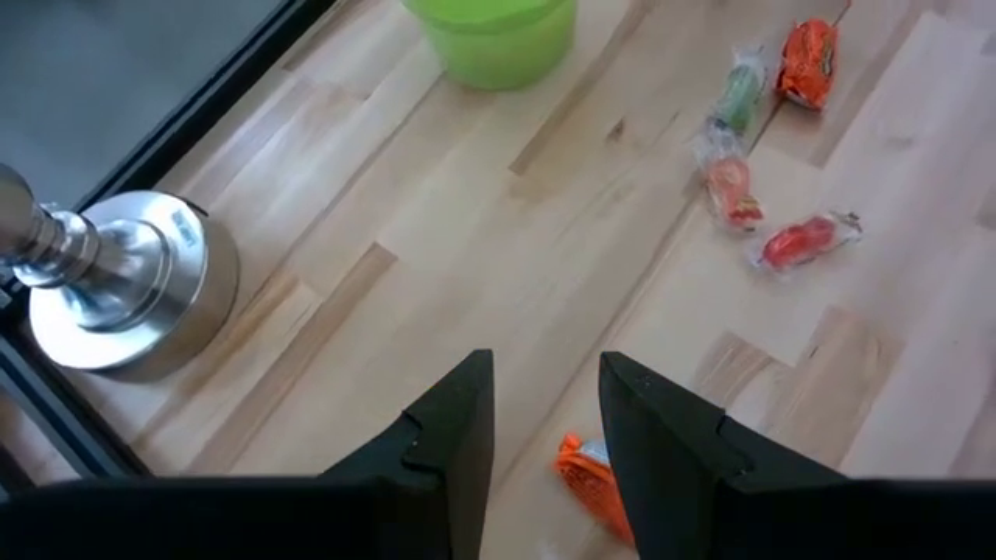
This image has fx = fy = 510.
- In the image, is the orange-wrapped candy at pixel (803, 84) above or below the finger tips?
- above
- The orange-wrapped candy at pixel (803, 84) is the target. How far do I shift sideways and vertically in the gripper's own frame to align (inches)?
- 7.3 in to the right / 2.6 in up
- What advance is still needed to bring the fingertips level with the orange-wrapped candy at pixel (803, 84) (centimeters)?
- 25.6 cm
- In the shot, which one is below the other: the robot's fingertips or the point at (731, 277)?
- the robot's fingertips
